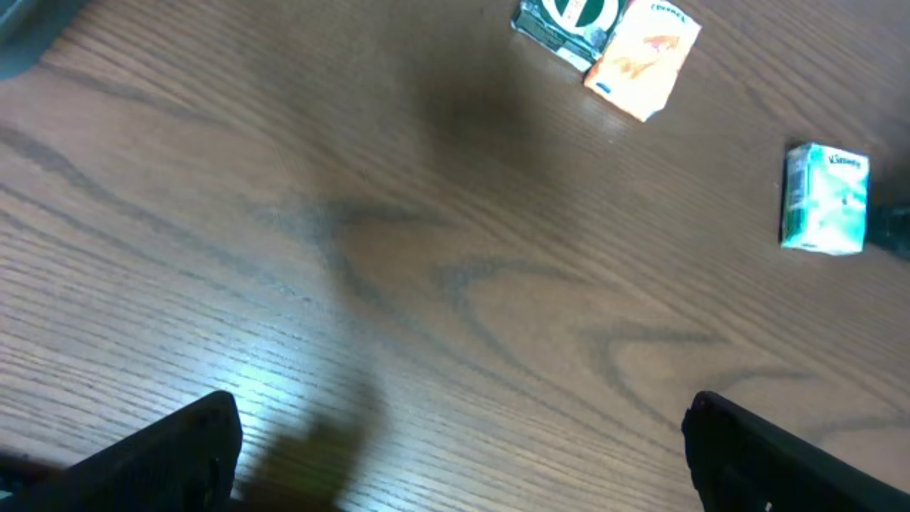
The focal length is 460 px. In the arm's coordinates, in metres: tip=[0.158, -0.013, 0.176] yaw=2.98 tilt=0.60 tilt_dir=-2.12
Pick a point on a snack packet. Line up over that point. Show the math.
Snack packet: at (633, 76)
Where the gripper would land: (378, 341)
Gap right in the picture ≈ 0.157 m
Gap up in the picture ≈ 0.169 m
Picture right, in the arm's axes = (cos(yaw), sin(yaw)) = (cos(2.98), sin(2.98)) = (-0.987, 0.161)
Picture up, in the arm's axes = (-sin(yaw), cos(yaw)) = (-0.161, -0.987)
Move = gap right × picture right + gap up × picture up = 0.157 × (-0.987, 0.161) + 0.169 × (-0.161, -0.987) = (-0.182, -0.142) m
New position = tip + move = (0.158, -0.013) + (-0.182, -0.142) = (-0.024, -0.155) m
Distance to move = √((-0.182)² + (-0.142)²) = 0.231 m
Lined up before moving (within 0.02 m)? 0.231 ≥ 0.02, so no
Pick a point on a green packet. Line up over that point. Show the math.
Green packet: at (826, 194)
Where the gripper would land: (378, 341)
Gap right in the picture ≈ 0.320 m
Gap up in the picture ≈ 0.104 m
Picture right, in the arm's axes = (cos(yaw), sin(yaw)) = (cos(2.98), sin(2.98)) = (-0.987, 0.161)
Picture up, in the arm's axes = (-sin(yaw), cos(yaw)) = (-0.161, -0.987)
Move = gap right × picture right + gap up × picture up = 0.320 × (-0.987, 0.161) + 0.104 × (-0.161, -0.987) = (-0.333, -0.051) m
New position = tip + move = (0.158, -0.013) + (-0.333, -0.051) = (-0.175, -0.064) m
Distance to move = √((-0.333)² + (-0.051)²) = 0.337 m
Lined up before moving (within 0.02 m)? 0.337 ≥ 0.02, so no
